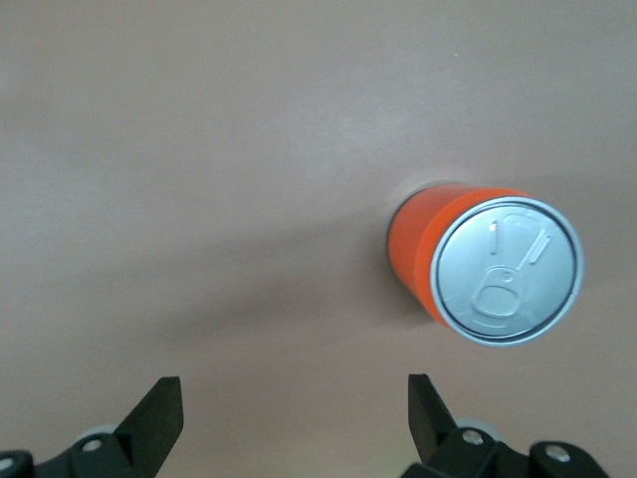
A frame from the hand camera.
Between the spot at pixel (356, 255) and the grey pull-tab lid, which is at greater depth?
the spot at pixel (356, 255)
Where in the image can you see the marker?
I don't see any marker in this image.
